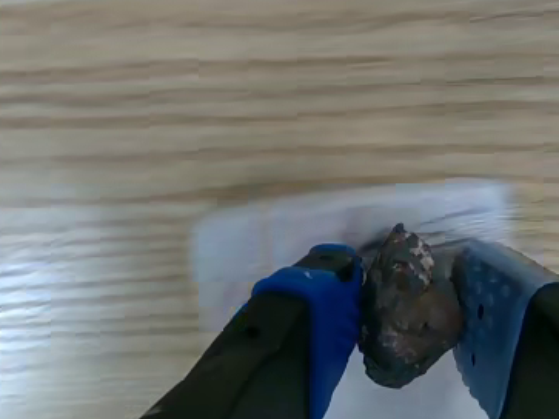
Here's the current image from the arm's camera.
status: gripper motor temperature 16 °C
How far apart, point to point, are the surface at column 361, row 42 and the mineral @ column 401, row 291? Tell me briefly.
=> ~5.5 cm
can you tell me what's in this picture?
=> a gripper with blue-tipped black fingers is holding a dark, rough rock over a flat white square on a light wood-grain surface.
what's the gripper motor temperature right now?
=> 16 °C
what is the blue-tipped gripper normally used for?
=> grabbing and holding things
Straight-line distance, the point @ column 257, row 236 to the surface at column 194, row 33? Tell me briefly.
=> approx 4.2 cm
